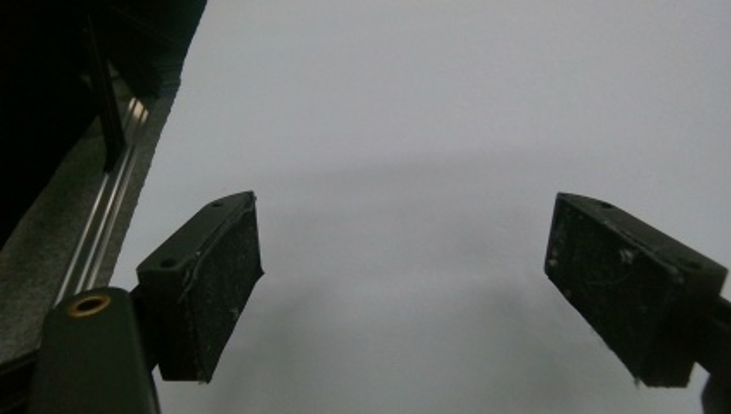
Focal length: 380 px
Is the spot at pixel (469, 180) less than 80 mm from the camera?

no

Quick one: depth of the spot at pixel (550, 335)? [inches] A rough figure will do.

That's 5 in.

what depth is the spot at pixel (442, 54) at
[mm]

Approximately 203 mm.

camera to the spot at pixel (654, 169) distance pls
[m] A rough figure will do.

Estimated at 0.15 m.

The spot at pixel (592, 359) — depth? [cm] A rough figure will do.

Roughly 11 cm.

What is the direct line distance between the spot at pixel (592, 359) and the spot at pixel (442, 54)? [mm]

That's roughly 160 mm.

